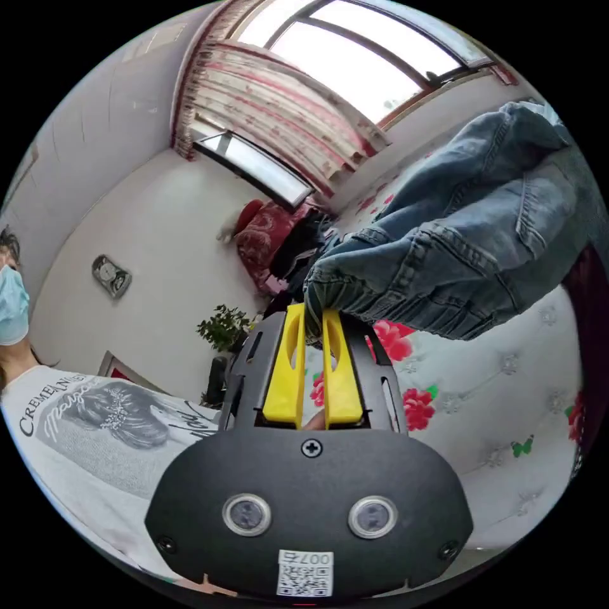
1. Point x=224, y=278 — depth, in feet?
5.7 ft
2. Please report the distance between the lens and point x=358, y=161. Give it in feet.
4.4 ft
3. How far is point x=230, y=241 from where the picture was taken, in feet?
5.8 ft
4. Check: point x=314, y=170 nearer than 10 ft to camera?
yes
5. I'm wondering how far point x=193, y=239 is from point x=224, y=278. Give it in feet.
1.8 ft
